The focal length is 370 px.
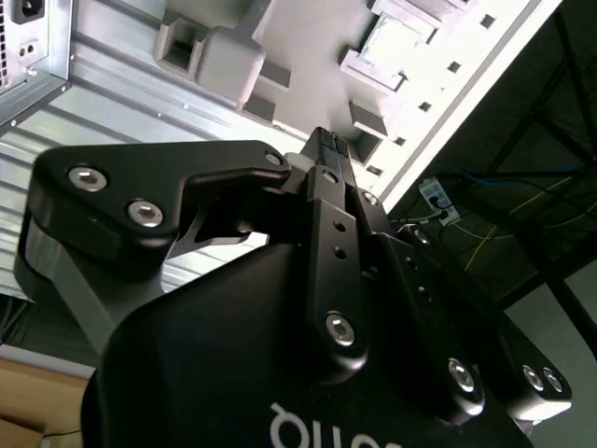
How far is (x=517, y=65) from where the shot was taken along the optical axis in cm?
110.7

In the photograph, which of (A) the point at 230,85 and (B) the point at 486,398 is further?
(A) the point at 230,85

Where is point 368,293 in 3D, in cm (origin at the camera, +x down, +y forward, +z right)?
(1.8, 9.7, 1.9)

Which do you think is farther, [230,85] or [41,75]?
[41,75]

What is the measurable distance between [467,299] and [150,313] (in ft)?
0.30

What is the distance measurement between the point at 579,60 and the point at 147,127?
1.30 m

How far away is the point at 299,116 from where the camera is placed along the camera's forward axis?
34.5 centimetres

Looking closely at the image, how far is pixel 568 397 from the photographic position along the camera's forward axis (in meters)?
0.09

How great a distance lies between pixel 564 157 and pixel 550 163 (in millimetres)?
46

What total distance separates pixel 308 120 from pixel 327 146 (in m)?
0.20

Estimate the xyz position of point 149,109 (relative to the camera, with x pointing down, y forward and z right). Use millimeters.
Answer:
(-108, 350, -140)

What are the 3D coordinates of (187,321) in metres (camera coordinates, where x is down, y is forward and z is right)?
(0.017, 0.064, -0.019)

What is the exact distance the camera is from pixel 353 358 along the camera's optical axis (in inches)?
2.60

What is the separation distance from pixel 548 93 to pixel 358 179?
1.10m

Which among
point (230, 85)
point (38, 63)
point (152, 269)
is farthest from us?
point (38, 63)

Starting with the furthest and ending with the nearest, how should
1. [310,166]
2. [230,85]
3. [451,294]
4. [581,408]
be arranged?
[581,408] → [230,85] → [310,166] → [451,294]

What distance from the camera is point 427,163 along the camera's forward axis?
1.241ft

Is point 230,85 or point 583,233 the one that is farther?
point 583,233

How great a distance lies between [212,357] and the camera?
61 millimetres

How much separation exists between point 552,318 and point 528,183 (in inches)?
23.91

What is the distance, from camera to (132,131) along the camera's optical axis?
0.36 meters

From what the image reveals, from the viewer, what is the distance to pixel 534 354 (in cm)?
10.1

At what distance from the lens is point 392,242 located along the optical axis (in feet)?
0.36
